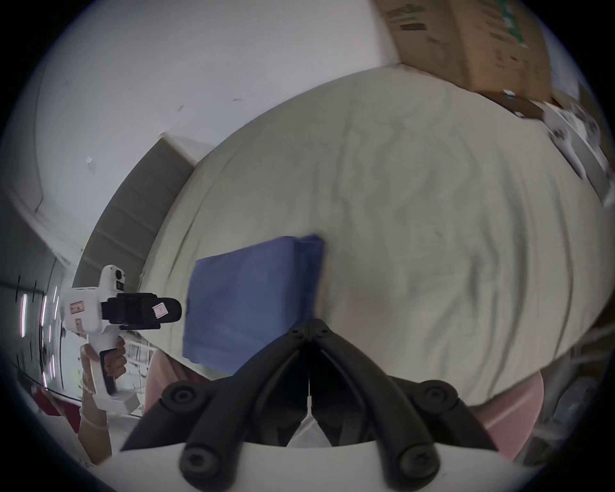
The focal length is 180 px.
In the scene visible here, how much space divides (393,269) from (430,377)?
0.116 meters

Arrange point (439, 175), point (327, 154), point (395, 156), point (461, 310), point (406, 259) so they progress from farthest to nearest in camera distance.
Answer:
point (327, 154) > point (395, 156) > point (439, 175) > point (406, 259) > point (461, 310)

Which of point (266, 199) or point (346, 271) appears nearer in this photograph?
point (346, 271)

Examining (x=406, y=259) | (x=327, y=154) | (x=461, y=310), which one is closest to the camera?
(x=461, y=310)

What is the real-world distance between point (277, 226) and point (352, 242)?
12.8 centimetres

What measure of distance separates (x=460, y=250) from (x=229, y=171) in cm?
64.5

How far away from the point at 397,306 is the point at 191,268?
0.420 meters

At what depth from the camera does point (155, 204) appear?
790 millimetres

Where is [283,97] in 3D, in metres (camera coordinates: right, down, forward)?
(-0.132, -0.825, 0.783)

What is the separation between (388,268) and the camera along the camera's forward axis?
7.03 inches

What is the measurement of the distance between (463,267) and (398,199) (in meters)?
0.116

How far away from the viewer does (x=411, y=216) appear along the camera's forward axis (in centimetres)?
19.1

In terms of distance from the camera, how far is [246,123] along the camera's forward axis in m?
0.911

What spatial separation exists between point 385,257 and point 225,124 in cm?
121.6

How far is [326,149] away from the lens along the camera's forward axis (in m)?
0.335

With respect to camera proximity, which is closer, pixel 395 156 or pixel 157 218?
pixel 395 156

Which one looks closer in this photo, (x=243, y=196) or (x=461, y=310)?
(x=461, y=310)

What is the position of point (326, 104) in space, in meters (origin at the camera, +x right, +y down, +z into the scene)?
(0.063, -0.472, 0.485)

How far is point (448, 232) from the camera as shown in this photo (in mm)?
161

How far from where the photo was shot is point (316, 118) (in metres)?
0.447

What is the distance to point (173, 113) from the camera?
0.753 m

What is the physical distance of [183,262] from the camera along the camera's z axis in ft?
1.348

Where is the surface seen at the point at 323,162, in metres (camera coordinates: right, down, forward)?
(0.030, -0.157, 0.316)
